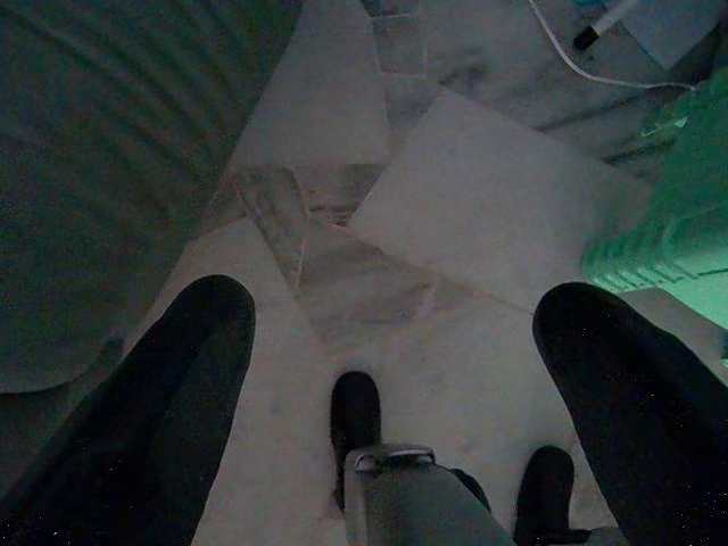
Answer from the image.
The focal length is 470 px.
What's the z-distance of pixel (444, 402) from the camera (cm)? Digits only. 67.6
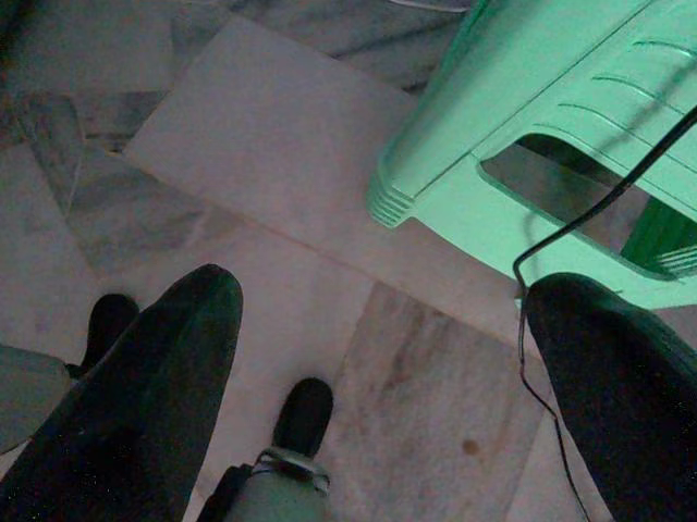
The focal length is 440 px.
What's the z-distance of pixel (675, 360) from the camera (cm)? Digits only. 6.4
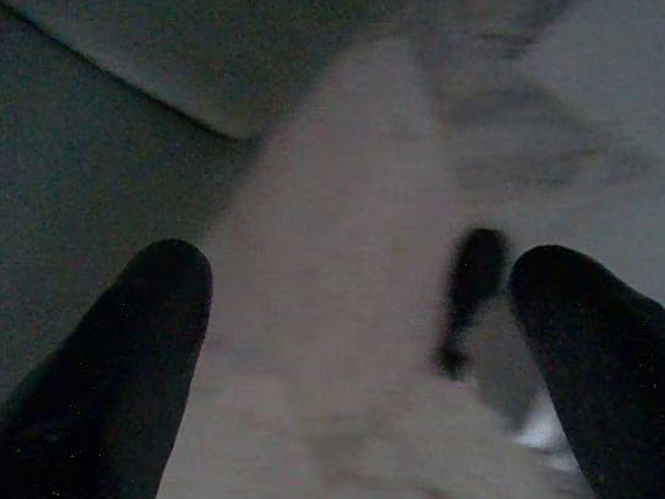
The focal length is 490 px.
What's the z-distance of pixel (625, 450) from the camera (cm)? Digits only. 6.7
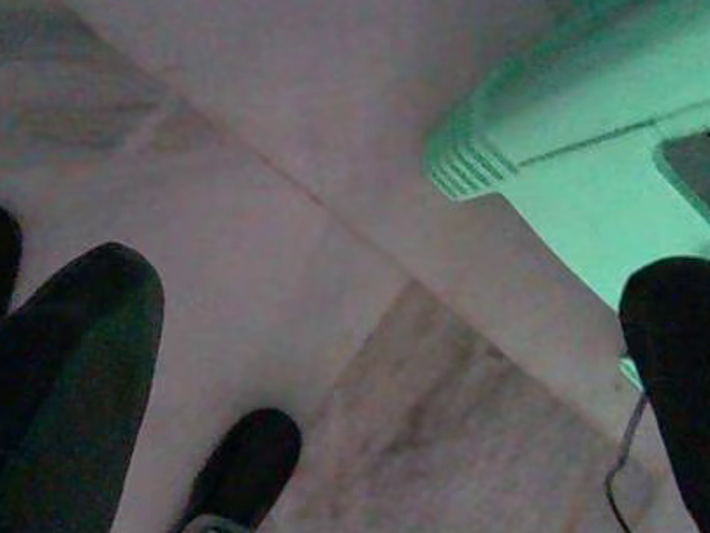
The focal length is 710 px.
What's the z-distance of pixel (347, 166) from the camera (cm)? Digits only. 66.2
